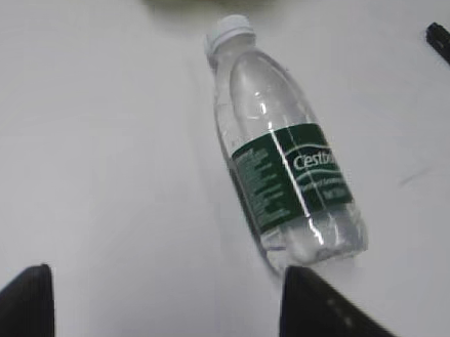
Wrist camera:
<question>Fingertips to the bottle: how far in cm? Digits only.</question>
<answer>19.7</answer>
